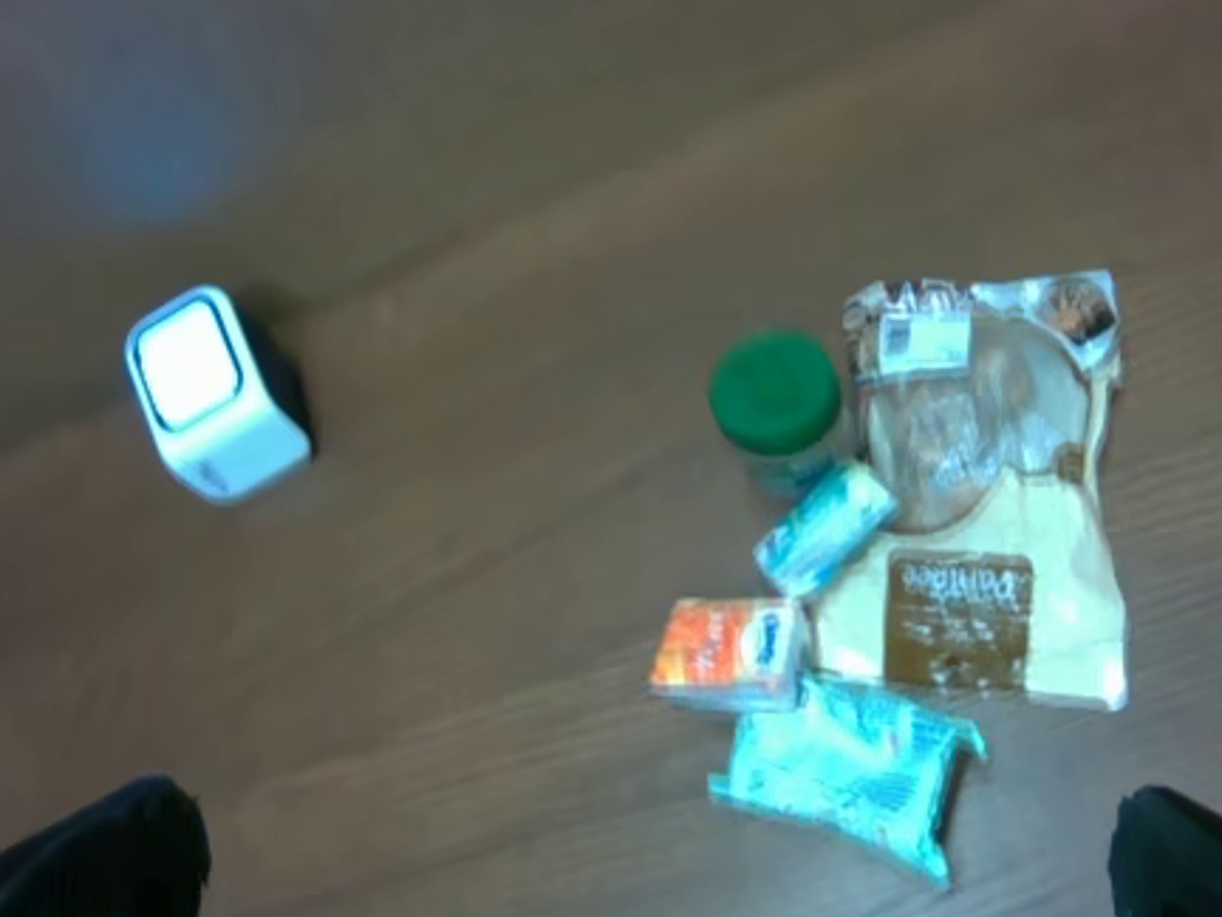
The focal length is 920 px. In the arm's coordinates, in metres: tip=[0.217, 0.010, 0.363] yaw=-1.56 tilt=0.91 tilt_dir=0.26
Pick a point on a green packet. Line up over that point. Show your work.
Green packet: pixel (838, 765)
Spot straight below the gripper: (928, 905)
Error right in the image ≈ -0.033 m
Error up in the image ≈ 0.060 m
Image right, in the arm's axes = (cos(yaw), sin(yaw)) = (cos(-1.56), sin(-1.56)) = (0.011, -1.000)
Image up, in the arm's axes = (-sin(yaw), cos(yaw)) = (1.000, 0.011)
Move = error right * image right + error up * image up = -0.033 * (0.011, -1.000) + 0.060 * (1.000, 0.011) = (0.060, 0.034) m
Target = tip + move = (0.217, 0.010) + (0.060, 0.034) = (0.277, 0.044) m
Distance to move = sqrt(0.060^2 + 0.034^2) = 0.069 m
Lined up before the move (within 0.02 m)? 0.069 >= 0.02, so no
